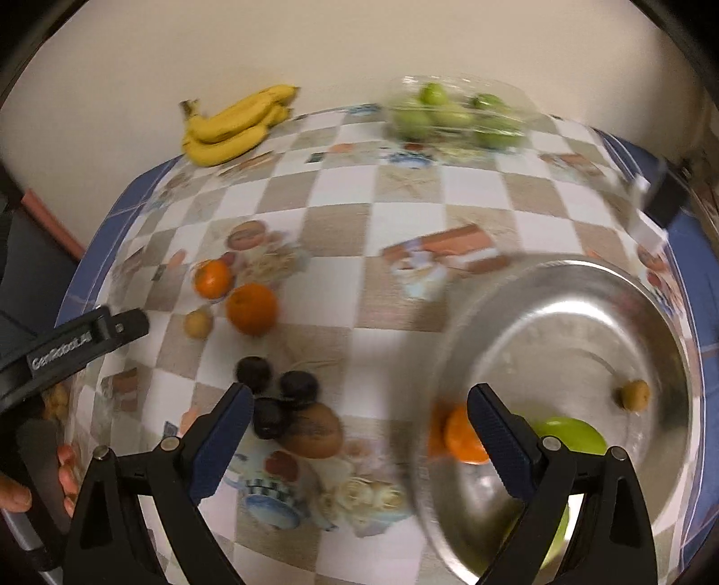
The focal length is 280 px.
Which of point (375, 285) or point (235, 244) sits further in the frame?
point (235, 244)

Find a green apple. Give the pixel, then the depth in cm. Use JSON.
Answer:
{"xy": [571, 434], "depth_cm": 10.8}

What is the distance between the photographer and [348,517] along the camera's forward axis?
0.458ft

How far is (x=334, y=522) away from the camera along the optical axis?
5.48 inches

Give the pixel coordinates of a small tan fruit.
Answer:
(634,395)

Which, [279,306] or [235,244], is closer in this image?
[279,306]

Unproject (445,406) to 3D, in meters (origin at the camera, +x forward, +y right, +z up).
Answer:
(0.145, 0.050, -0.055)

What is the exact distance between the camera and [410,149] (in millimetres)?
276

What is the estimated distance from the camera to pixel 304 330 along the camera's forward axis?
8.06 inches

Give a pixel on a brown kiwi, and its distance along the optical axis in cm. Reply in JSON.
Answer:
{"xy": [315, 434], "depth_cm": 16.9}

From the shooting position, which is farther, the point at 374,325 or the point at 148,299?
the point at 148,299

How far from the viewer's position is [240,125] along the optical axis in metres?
0.32

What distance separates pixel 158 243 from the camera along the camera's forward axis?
0.31 m

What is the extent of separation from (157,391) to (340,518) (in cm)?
20.2

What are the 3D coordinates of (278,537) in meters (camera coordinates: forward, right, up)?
(0.137, -0.056, -0.158)

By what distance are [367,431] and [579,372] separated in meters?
0.16

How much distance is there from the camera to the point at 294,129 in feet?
1.19

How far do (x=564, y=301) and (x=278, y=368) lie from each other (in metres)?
0.22

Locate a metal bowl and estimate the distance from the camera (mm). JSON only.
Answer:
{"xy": [562, 324], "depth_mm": 161}

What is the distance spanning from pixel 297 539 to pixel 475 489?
12.2 centimetres

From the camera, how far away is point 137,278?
289 mm
